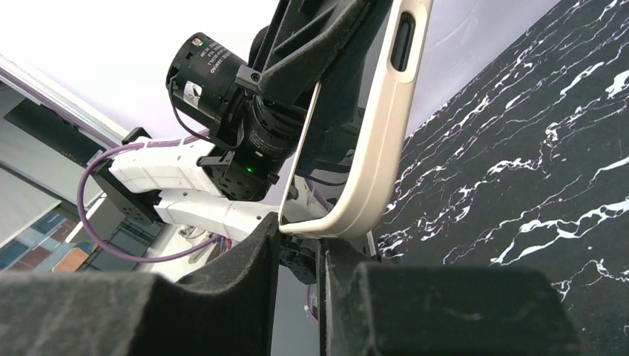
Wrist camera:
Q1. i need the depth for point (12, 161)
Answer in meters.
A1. 2.59 meters.

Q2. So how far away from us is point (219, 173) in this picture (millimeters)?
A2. 322 millimeters.

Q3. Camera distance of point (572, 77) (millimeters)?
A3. 404 millimeters.

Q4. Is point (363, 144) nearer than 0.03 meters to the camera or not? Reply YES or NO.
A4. NO.

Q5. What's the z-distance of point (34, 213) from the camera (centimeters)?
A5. 254 centimeters.

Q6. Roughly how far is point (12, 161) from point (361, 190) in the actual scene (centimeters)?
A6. 353 centimeters.

